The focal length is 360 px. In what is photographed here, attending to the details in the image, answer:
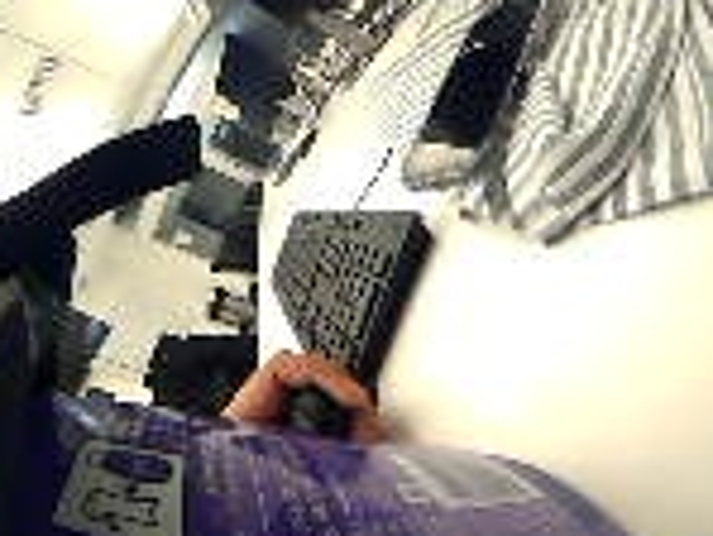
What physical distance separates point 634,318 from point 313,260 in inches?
12.07

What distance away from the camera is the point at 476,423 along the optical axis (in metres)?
0.130

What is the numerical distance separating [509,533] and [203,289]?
509.8 cm

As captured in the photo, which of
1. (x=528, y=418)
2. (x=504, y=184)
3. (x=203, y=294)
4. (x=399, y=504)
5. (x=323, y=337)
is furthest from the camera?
(x=203, y=294)

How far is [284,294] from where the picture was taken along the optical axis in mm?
434

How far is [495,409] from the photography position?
12.4 cm

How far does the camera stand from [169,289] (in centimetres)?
453.6

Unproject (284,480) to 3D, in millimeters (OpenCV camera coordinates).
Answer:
(-17, 42, 68)

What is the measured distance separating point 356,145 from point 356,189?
0.126m

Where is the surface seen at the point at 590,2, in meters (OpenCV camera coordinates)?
(0.111, -0.154, 0.145)

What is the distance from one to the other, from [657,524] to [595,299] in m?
0.074

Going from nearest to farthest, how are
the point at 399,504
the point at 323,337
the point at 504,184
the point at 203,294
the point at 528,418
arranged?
1. the point at 399,504
2. the point at 528,418
3. the point at 504,184
4. the point at 323,337
5. the point at 203,294

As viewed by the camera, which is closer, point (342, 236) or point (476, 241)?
point (476, 241)

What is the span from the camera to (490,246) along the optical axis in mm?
166

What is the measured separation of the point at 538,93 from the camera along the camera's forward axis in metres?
0.145

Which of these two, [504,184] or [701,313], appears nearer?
[701,313]

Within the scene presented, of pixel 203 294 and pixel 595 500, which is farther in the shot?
pixel 203 294

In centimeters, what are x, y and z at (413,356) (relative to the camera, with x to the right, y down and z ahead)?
(2.9, 4.7, 18.9)

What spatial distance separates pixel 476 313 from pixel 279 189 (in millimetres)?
1066

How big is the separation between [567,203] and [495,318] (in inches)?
2.24

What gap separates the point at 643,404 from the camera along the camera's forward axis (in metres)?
0.073

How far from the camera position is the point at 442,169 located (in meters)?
0.180

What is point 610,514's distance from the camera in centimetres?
6.7
